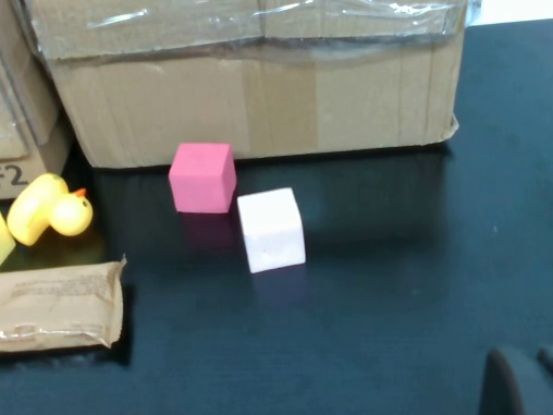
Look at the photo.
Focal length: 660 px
Along the camera's viewing axis, point (x=324, y=220) is 45.8 cm out.
Along the camera's viewing axis, point (x=206, y=222) is 46.6 cm out.
Along the camera's viewing axis, point (x=217, y=78) is 46.6 cm out.
